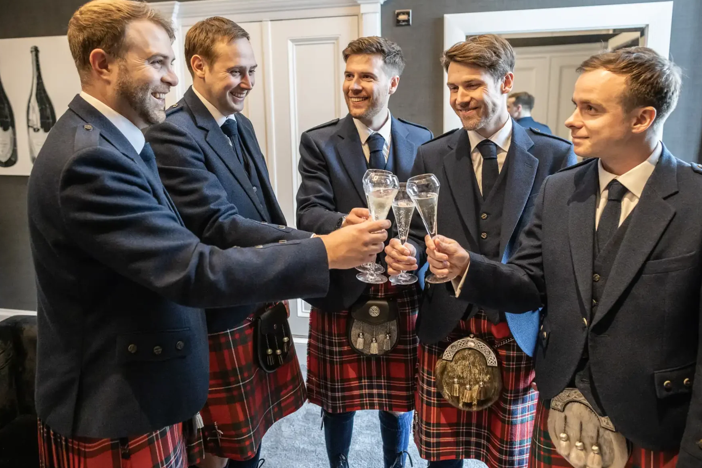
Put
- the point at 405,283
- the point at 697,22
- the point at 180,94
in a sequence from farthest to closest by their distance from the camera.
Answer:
the point at 180,94
the point at 697,22
the point at 405,283

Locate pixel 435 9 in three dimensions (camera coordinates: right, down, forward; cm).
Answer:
(51, -137, 315)

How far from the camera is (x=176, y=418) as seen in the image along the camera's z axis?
132 cm

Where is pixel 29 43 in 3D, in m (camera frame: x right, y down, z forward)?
(-2.32, -1.37, 3.78)

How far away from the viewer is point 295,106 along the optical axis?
349cm

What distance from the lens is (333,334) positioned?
2.04m

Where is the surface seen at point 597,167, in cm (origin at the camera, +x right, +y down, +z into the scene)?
(67, -18, 140)

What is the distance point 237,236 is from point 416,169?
26.8 inches

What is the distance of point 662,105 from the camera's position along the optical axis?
1.24 m

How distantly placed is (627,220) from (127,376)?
127cm

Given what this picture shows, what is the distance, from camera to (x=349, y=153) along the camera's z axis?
2.05 meters

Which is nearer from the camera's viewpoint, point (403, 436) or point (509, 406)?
point (509, 406)

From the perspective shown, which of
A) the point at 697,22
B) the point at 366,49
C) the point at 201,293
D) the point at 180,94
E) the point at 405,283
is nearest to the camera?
the point at 201,293

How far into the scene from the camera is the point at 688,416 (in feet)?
3.86

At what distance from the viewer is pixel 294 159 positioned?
358cm

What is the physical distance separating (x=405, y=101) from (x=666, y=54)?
1505mm

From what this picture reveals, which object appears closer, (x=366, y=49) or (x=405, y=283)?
(x=405, y=283)

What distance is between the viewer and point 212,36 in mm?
1804

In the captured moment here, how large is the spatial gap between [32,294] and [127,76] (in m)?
3.77

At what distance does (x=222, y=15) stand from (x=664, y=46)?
2.69m

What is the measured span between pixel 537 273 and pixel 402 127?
968mm

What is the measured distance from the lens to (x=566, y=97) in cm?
305

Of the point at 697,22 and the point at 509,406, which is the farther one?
the point at 697,22
